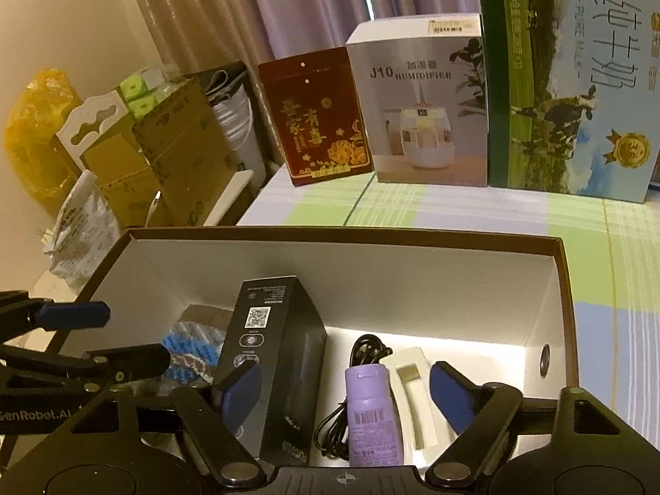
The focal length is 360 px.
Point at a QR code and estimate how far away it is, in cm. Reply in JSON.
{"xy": [259, 313], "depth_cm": 23.6}
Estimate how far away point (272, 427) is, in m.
0.193
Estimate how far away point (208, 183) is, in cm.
110.8
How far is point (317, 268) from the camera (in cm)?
24.9
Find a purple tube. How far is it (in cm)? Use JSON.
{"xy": [374, 424], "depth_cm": 21.6}
